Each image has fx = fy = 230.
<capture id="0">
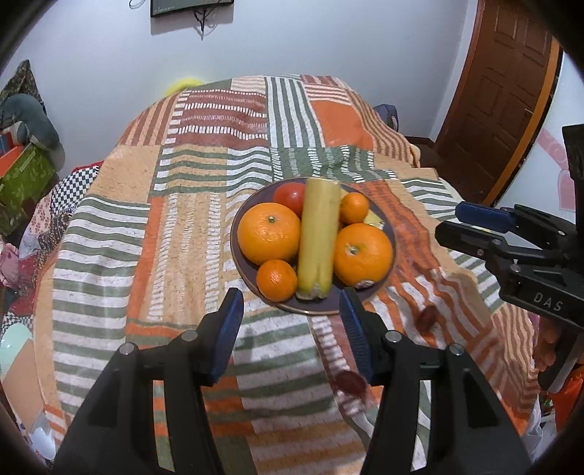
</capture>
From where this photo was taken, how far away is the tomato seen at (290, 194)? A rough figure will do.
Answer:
25 cm
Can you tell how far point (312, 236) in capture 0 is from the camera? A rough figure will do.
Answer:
19 cm
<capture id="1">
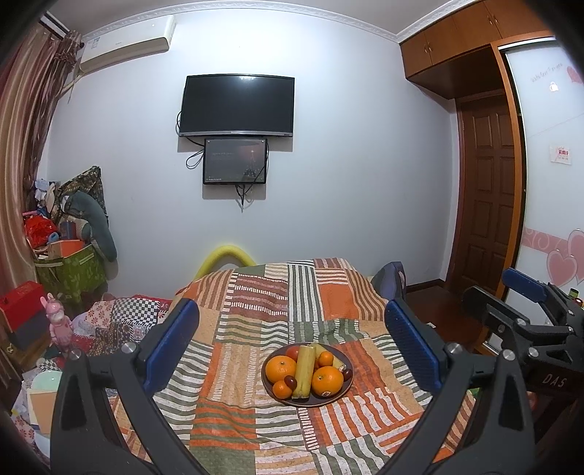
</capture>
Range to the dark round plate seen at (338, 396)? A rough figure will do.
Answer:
33 cm
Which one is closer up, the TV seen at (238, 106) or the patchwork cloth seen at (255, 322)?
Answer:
the patchwork cloth
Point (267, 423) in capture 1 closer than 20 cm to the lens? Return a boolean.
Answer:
false
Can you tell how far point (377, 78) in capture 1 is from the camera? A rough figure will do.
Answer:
142 cm
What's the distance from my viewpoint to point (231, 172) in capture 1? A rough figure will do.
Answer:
128 cm
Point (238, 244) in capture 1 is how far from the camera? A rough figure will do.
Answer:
147 cm
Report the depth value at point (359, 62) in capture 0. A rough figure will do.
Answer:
106 cm
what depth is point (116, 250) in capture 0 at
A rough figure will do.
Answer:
21 cm
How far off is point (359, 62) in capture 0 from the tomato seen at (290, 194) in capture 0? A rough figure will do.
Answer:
139 cm
